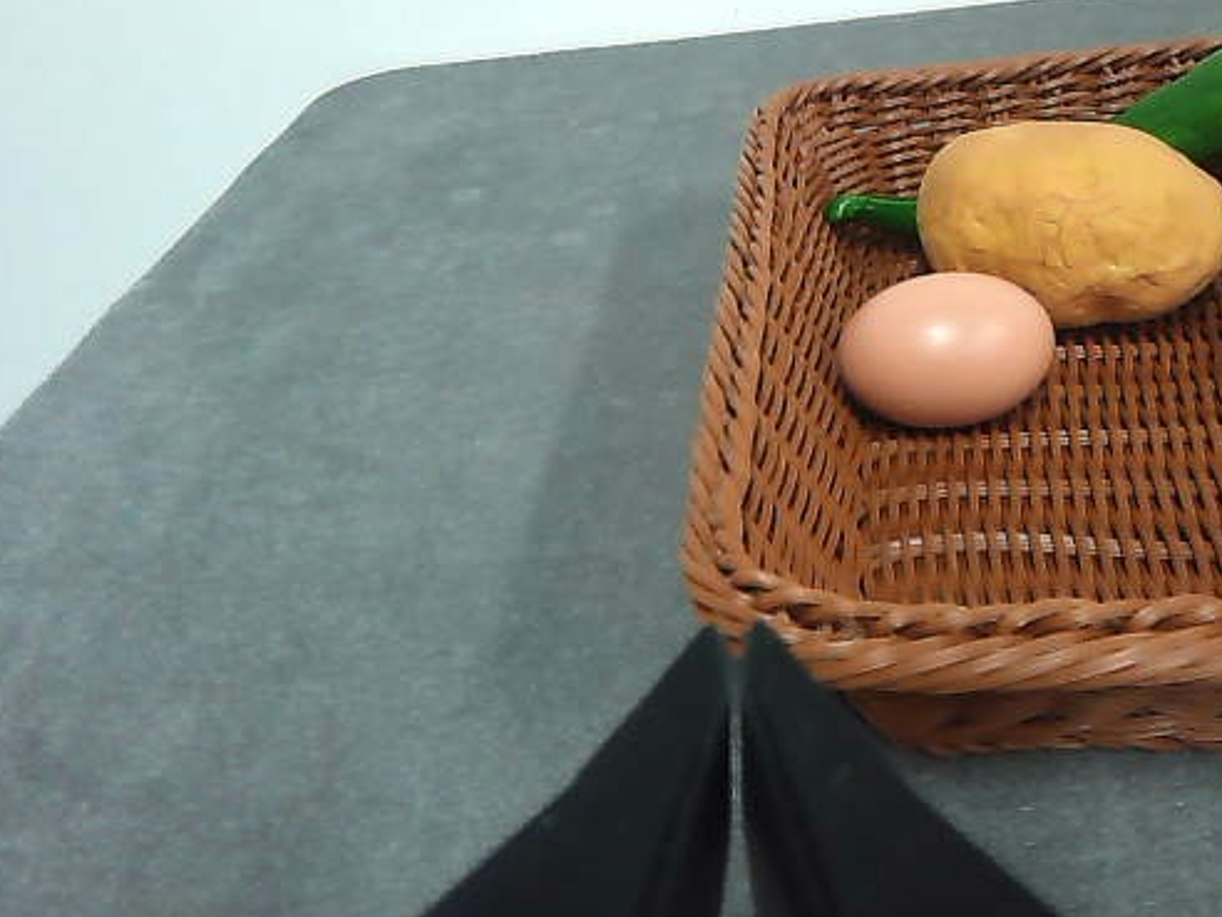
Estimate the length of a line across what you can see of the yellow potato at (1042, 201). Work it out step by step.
Physical span ≈ 8.8 cm
Edge pixels: (939, 154), (1210, 279)
Apparent span = √((1210 − 939)² + (279 − 154)²) = 298 px
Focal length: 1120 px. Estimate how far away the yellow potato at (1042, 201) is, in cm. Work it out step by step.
Depth = focal length × physical span / apparent span = 1120 × 8.8 / 298 = 33.1 cm
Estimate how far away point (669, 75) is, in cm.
67.1
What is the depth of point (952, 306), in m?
0.307
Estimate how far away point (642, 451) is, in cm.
34.9
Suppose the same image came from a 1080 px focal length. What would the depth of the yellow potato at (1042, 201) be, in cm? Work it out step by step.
Depth = focal length × physical span / apparent span = 1080 × 8.8 / 298 = 31.9 cm
